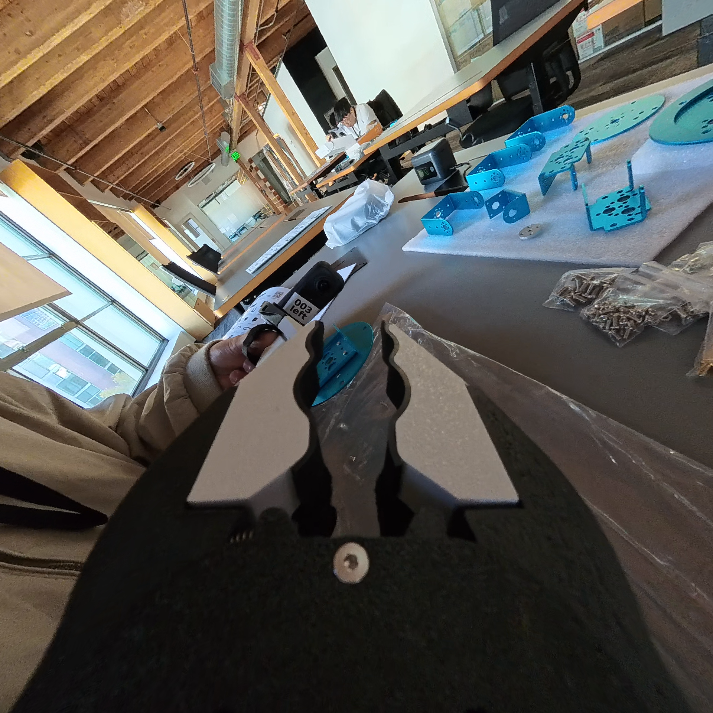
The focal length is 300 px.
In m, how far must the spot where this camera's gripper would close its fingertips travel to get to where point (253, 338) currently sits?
0.171

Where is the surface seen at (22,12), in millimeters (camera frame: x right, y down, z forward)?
(-3173, -3261, 2838)

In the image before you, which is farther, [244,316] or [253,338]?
[244,316]

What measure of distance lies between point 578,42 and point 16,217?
6.502 metres

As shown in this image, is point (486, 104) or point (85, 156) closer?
point (486, 104)

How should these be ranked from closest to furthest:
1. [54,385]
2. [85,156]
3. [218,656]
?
1. [218,656]
2. [54,385]
3. [85,156]

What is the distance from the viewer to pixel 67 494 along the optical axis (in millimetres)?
267

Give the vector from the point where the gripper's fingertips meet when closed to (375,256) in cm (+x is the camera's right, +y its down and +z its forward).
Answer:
(3.4, -16.0, 37.1)

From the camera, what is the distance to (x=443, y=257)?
37.7 cm

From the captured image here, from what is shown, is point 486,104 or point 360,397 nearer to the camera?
point 360,397

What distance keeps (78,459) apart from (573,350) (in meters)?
0.441

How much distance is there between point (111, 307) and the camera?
410.2 centimetres

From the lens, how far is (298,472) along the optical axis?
6.9 centimetres

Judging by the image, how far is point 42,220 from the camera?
3631mm

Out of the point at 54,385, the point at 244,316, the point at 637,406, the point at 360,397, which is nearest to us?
the point at 637,406

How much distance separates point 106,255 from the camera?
13.040 feet

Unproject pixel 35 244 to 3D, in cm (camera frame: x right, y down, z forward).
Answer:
(-390.4, -136.6, 363.7)

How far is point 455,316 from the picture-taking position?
285 millimetres

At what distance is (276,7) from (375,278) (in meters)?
7.406

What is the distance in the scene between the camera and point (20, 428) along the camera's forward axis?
11.24 inches

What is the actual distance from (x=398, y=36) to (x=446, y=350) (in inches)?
249.48

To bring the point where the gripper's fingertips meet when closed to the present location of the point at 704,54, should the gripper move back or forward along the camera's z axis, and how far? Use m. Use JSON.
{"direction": "forward", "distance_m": 0.770}

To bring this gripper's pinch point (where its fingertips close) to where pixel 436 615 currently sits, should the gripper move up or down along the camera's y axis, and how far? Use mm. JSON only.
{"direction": "down", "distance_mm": 53}

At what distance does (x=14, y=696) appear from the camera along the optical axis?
0.536ft

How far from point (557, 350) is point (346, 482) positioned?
0.576 feet

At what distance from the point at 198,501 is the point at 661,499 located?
0.174 metres

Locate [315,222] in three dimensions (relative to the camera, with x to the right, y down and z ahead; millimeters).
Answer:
(-160, -527, 1174)
